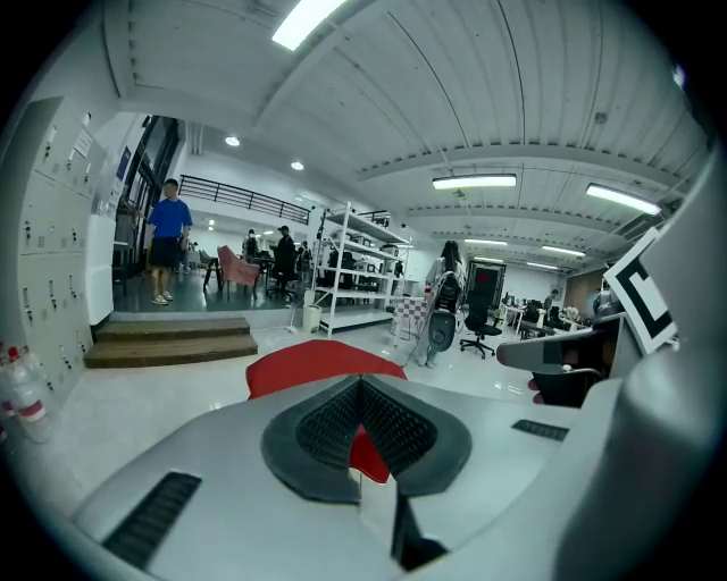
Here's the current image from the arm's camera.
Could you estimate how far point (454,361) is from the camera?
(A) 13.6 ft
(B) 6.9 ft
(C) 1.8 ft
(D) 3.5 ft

(B)

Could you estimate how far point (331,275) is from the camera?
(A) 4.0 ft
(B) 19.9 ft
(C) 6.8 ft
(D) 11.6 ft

(D)

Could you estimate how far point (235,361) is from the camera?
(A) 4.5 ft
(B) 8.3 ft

(A)

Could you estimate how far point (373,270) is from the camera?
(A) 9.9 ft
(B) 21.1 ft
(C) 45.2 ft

(A)

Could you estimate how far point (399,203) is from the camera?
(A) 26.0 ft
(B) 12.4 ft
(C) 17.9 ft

(B)

